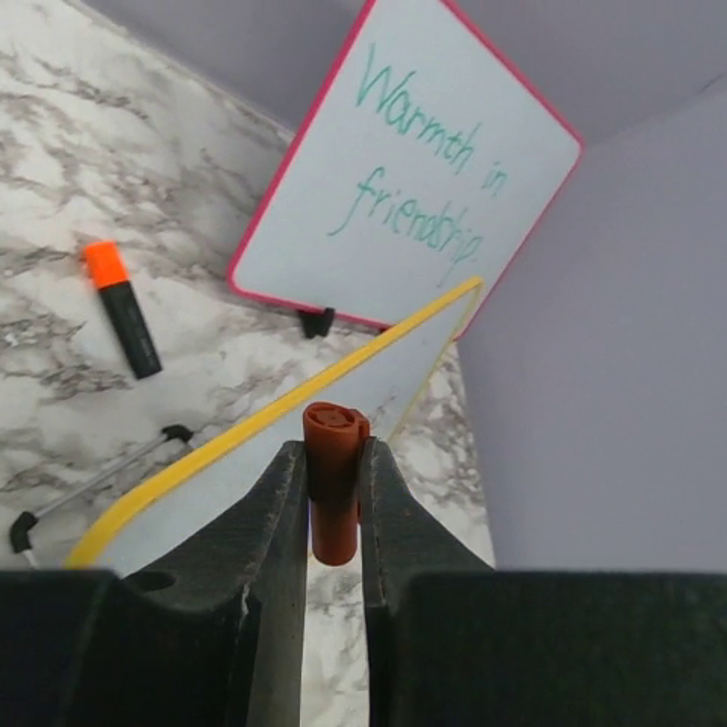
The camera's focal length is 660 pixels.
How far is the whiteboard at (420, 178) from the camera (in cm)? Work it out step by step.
Real size ≈ 29.4 cm
Opposite edges: (347, 318), (490, 47)
Size in pixels = sqrt((490 - 347)^2 + (318 - 47)^2) = 306 px
Distance = focal length * real size / size in pixels = 660 * 29.4 / 306 = 63.4 cm
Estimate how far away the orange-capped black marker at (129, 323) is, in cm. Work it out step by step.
Real size ≈ 10.5 cm
Opposite edges: (95, 243), (151, 374)
Size in pixels = sqrt((151 - 95)^2 + (374 - 243)^2) = 142 px
Distance = focal length * real size / size in pixels = 660 * 10.5 / 142 = 48.8 cm
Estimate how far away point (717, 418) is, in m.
0.778
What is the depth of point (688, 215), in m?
0.824
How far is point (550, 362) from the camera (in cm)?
91.3
